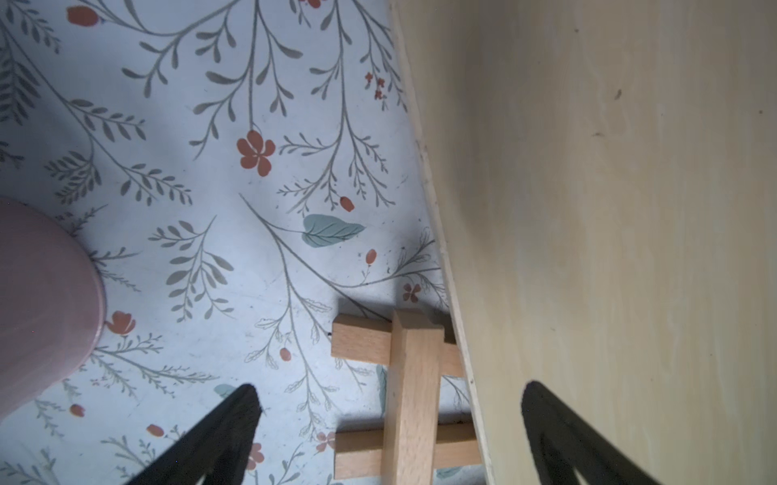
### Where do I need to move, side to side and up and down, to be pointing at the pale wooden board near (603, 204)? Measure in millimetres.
Right 113 mm and up 40 mm

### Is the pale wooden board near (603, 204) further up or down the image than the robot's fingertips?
Up

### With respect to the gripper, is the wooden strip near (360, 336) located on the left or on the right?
Left

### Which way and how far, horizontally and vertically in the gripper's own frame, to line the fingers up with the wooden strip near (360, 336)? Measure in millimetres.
Left 15 mm and down 21 mm

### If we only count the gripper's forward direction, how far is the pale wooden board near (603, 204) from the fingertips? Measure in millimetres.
About 74 mm

